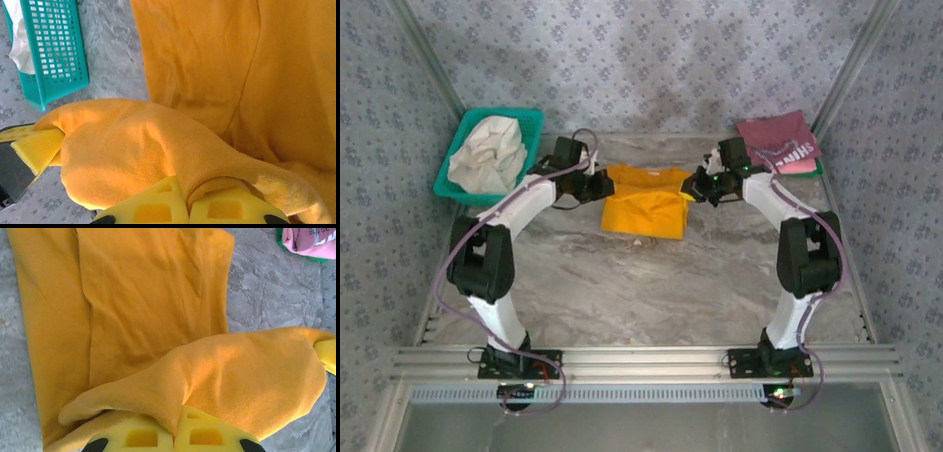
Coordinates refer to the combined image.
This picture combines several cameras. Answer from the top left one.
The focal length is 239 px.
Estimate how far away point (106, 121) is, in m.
0.18
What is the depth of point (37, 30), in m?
0.43
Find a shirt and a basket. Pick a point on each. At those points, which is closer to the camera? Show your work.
Shirt: pixel (246, 43), depth ≈ 19.8 cm
Basket: pixel (48, 25), depth ≈ 45.0 cm
Compare the depths: 19.8 < 45.0
Closer to the camera: shirt
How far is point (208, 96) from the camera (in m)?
0.24
